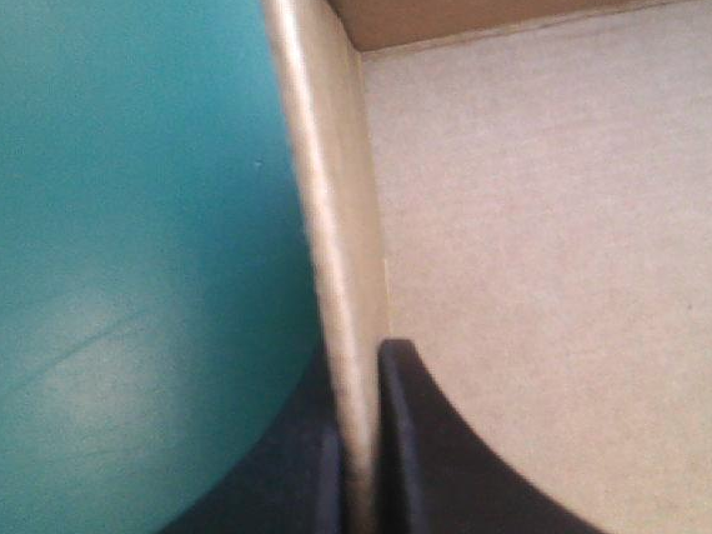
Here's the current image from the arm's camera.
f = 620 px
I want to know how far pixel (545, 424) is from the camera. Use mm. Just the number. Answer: 177
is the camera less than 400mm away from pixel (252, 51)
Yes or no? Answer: Yes
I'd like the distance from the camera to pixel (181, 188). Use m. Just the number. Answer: 0.201
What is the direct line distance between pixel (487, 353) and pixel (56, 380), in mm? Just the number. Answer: 139
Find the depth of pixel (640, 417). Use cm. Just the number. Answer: 17.7
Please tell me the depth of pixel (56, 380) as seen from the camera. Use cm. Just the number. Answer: 20.7
